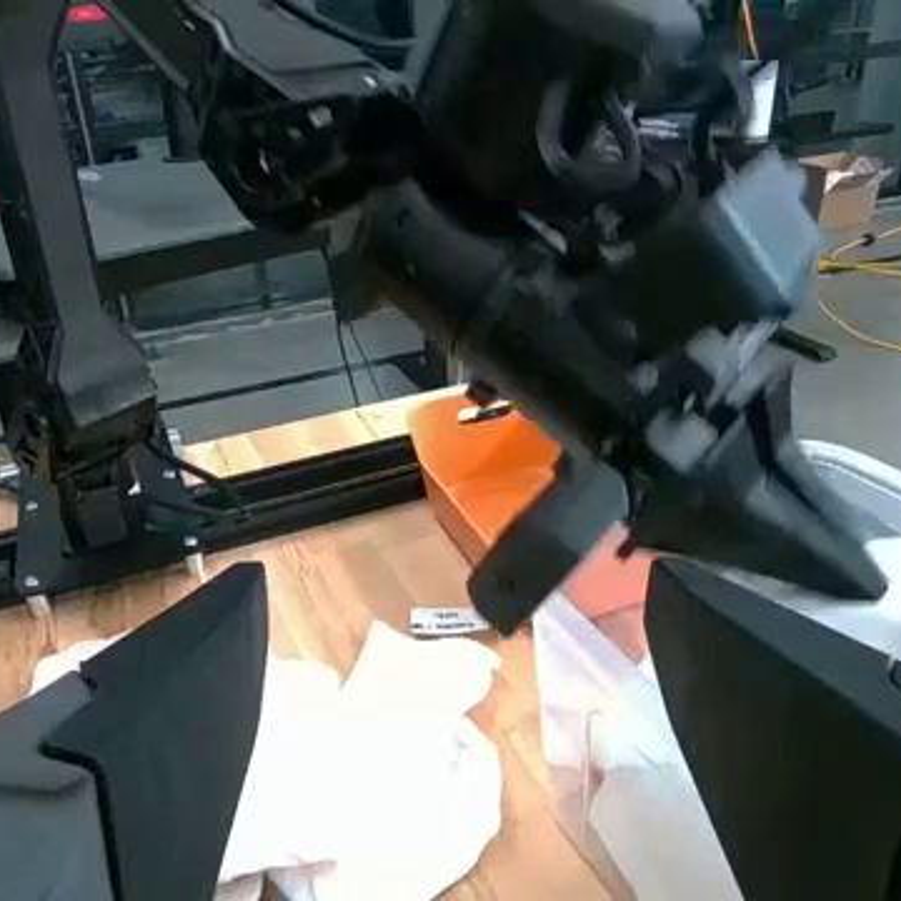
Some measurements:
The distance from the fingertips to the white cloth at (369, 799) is 32 centimeters.
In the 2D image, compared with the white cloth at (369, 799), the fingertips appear higher.
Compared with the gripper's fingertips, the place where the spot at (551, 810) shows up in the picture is lower.
